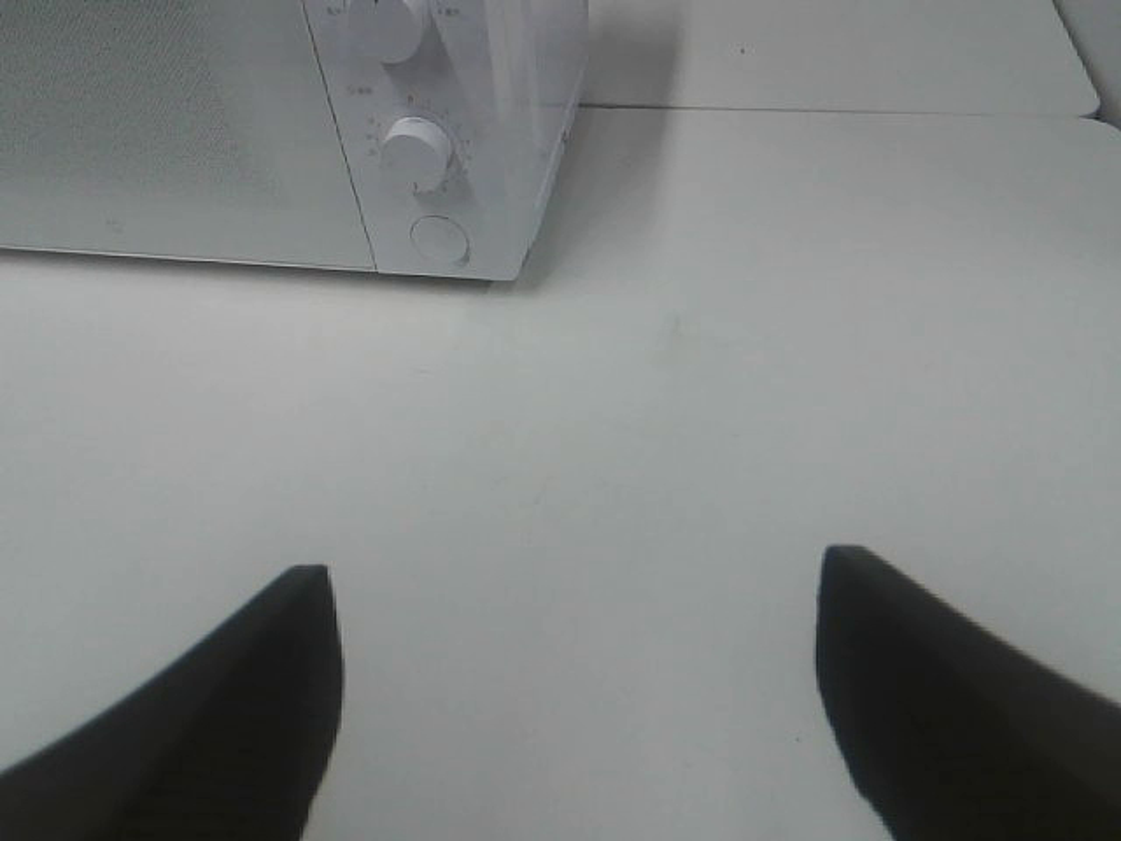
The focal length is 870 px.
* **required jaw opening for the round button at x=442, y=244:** 3 cm
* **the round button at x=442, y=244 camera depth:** 52 cm
